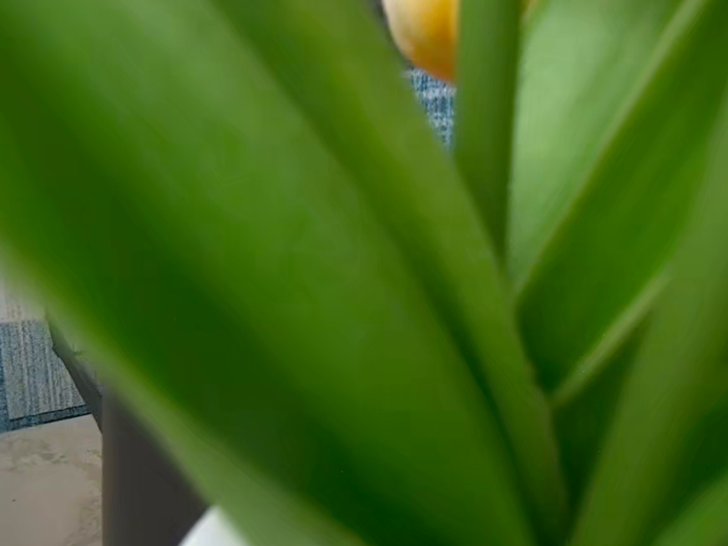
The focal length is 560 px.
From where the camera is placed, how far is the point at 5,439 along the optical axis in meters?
0.63

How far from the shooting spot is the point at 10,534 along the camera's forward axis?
0.47 m

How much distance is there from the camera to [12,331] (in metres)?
0.70

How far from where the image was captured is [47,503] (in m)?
0.51
